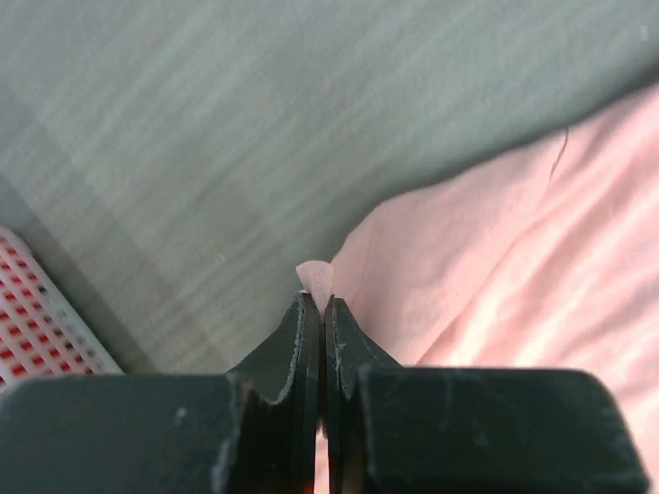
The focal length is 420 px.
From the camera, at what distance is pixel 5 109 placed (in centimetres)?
27.4

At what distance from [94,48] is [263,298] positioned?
7.23 inches

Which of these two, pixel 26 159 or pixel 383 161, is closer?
pixel 383 161

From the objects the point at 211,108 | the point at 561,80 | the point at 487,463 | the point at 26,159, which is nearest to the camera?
the point at 487,463

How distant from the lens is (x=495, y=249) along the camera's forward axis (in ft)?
0.72

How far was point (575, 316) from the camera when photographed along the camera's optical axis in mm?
224

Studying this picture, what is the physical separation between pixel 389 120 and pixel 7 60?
247mm

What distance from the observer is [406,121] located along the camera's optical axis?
222 millimetres

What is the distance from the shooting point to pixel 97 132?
0.26 m

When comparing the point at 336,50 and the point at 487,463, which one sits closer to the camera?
the point at 487,463

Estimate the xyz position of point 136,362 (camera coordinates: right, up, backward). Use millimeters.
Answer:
(-137, -82, -296)

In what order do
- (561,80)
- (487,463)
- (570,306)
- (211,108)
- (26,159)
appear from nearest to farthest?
(487,463) < (561,80) < (570,306) < (211,108) < (26,159)

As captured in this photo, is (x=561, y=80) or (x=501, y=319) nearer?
(x=561, y=80)

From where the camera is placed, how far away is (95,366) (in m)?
0.27

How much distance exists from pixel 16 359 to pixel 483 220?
25.6cm

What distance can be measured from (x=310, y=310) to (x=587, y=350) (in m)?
0.18

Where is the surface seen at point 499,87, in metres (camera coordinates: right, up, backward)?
(0.086, 0.080, -0.209)

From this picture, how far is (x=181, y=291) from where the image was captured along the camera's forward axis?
275 mm

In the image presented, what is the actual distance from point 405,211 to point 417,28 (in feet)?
0.31

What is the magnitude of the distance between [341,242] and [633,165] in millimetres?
153

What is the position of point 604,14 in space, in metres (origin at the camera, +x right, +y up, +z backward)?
(0.128, 0.108, -0.193)

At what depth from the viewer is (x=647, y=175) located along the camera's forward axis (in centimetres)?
20.2

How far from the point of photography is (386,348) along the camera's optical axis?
0.805 ft
